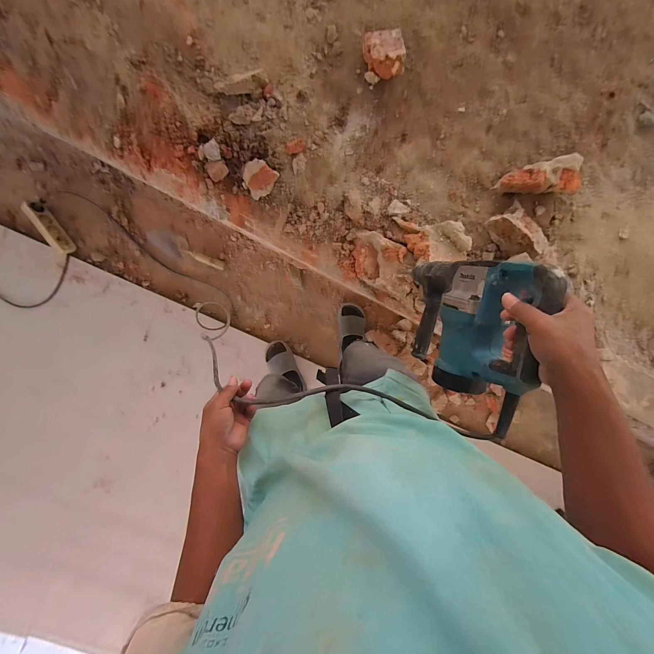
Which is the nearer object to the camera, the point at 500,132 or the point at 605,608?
the point at 605,608

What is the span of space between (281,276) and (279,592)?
1.09 meters

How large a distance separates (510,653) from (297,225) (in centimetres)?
91.3

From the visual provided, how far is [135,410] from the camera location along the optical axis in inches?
52.74

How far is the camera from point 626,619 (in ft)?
0.46

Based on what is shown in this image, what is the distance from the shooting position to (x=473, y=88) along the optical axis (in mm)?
853

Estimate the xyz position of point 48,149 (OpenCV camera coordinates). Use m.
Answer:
(-0.995, -0.634, 1.035)

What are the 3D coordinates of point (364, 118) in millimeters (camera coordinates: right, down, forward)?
(111, -618, 858)

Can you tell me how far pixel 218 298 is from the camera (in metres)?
1.20

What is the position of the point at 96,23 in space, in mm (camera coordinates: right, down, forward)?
(-604, -795, 759)

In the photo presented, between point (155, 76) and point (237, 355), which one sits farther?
point (237, 355)

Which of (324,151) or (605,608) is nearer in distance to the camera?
(605,608)

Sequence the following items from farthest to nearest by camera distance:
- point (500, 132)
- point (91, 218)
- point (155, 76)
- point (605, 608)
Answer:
1. point (91, 218)
2. point (500, 132)
3. point (155, 76)
4. point (605, 608)

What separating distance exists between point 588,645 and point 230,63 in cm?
116.4

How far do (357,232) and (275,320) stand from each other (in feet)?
1.77

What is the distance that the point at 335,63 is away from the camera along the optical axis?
2.727 ft

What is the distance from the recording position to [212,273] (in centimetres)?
118.0

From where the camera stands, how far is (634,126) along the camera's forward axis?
90.6cm

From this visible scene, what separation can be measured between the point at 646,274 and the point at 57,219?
201.1 centimetres

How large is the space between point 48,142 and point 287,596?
4.979ft

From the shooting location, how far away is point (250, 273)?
1194 millimetres

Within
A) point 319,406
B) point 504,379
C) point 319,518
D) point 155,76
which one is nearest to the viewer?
point 319,518

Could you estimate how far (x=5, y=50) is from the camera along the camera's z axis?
2.473ft
